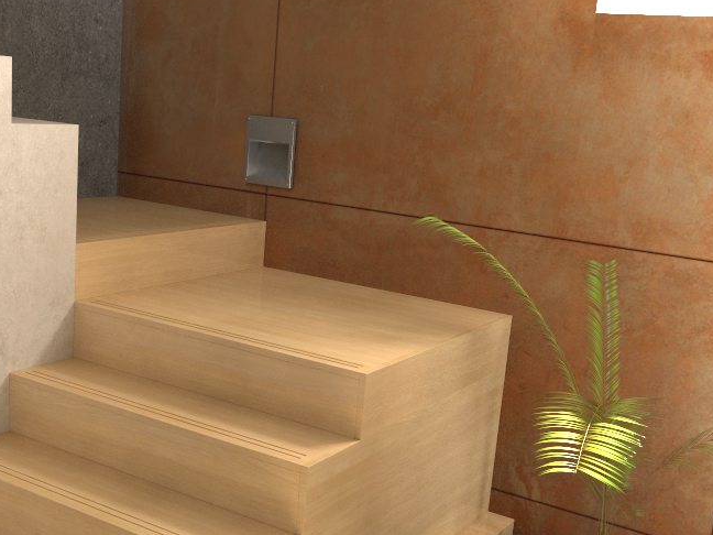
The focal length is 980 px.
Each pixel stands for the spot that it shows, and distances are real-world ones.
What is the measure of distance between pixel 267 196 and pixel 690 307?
1626 mm

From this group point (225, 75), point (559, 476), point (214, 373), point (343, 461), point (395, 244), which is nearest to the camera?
point (343, 461)

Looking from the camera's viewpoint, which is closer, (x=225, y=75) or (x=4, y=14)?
(x=4, y=14)

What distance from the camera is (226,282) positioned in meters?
3.49

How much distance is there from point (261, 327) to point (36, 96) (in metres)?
1.54

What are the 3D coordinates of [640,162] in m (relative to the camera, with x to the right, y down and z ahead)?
(0.88, -0.33, 3.08)

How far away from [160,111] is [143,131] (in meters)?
0.12

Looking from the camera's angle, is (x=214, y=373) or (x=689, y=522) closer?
(x=214, y=373)

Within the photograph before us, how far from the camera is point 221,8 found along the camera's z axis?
383 cm

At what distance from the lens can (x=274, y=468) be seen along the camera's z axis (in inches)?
93.0

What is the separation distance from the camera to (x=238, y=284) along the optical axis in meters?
3.47

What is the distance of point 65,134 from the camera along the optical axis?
2870mm

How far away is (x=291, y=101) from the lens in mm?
3710

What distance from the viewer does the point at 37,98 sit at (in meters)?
3.77

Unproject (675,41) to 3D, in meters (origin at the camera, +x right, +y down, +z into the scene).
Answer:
(0.96, -0.68, 2.99)

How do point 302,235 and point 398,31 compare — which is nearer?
point 398,31

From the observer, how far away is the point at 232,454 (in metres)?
2.42

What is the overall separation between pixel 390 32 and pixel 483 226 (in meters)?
0.76

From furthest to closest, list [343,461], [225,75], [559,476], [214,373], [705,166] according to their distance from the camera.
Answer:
[225,75]
[559,476]
[705,166]
[214,373]
[343,461]

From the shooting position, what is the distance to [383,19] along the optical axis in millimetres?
3475

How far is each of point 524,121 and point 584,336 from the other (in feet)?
2.41

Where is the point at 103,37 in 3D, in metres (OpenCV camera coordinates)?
(-1.04, -0.94, 4.02)

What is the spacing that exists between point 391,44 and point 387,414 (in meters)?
1.45
